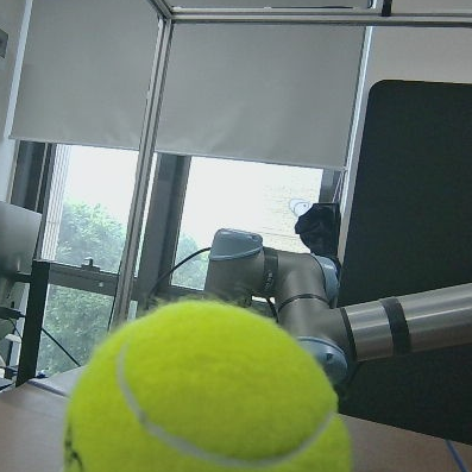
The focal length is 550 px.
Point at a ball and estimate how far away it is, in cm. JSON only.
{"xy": [201, 415], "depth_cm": 14.0}
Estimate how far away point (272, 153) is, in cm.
251.7
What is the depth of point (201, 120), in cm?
261.5
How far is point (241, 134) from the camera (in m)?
2.558
